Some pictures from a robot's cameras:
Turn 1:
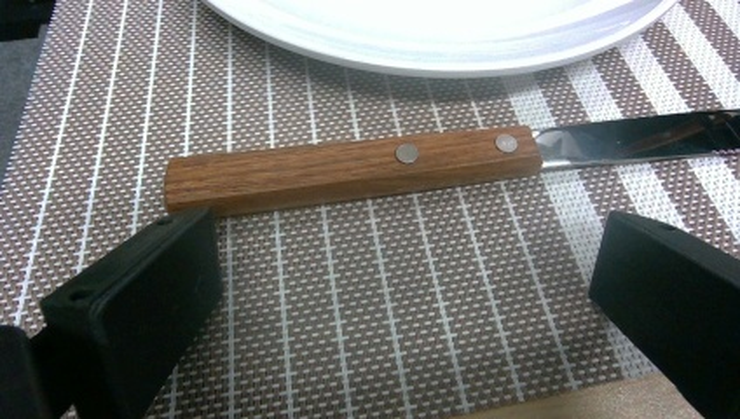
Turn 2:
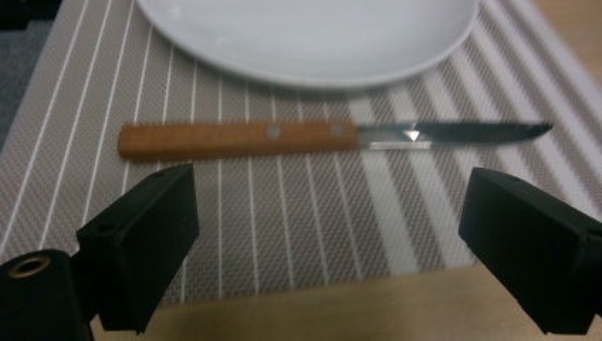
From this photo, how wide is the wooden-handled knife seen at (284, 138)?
1.3 centimetres
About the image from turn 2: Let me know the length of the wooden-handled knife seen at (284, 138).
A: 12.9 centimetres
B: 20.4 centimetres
B
